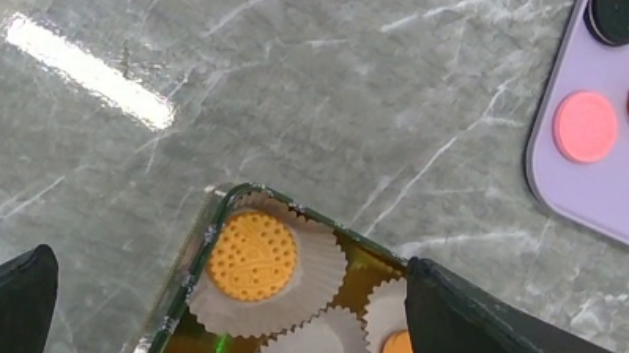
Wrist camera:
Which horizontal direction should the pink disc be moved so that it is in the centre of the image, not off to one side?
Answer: left
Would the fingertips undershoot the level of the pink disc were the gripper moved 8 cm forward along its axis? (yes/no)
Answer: yes
